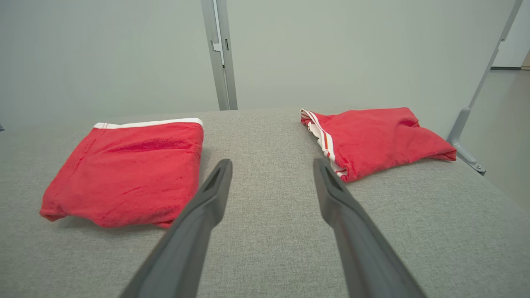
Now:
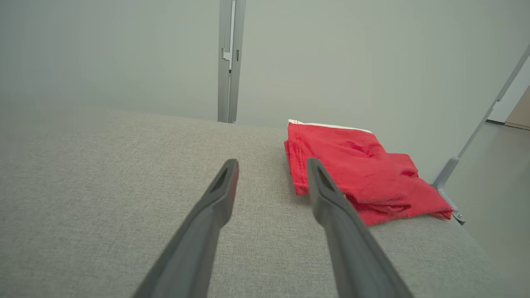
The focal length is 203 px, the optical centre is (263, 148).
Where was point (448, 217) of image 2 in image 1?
[452, 158]
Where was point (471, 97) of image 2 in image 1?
[472, 42]
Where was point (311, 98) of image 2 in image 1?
[306, 73]
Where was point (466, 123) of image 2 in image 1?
[471, 70]
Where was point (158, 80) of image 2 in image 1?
[158, 84]
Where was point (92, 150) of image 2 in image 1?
hidden
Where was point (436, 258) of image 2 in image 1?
[441, 196]
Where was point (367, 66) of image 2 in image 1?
[357, 29]
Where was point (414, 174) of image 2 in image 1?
[414, 124]
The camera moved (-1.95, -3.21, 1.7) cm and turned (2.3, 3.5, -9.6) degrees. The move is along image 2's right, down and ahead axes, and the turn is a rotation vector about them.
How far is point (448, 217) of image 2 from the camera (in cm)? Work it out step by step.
Same point in image 1: (452, 158)
Lens distortion: too large to triangulate
Depth ≈ 30.9 cm
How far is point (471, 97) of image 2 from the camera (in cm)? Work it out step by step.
Same point in image 1: (472, 42)
Lens distortion: too large to triangulate
Depth ≈ 66.4 cm
